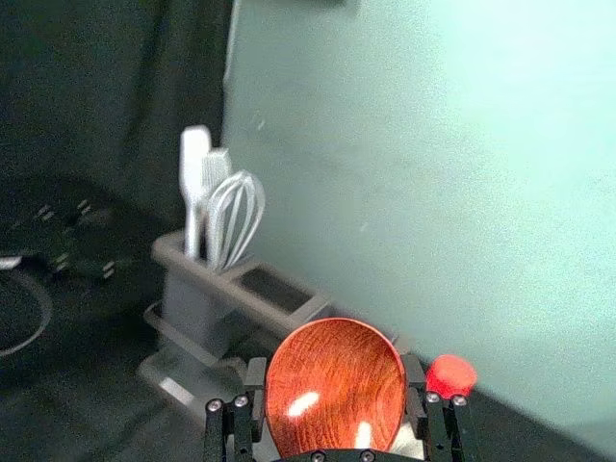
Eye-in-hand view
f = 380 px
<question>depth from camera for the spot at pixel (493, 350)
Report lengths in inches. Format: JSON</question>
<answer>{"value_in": 32.0}</answer>
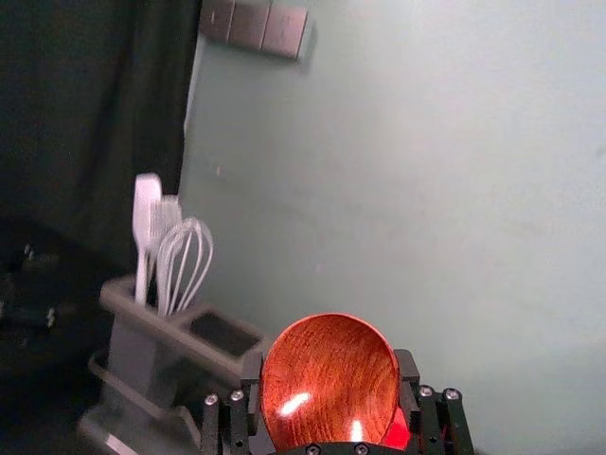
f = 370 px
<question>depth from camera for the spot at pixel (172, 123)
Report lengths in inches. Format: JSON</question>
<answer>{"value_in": 35.6}</answer>
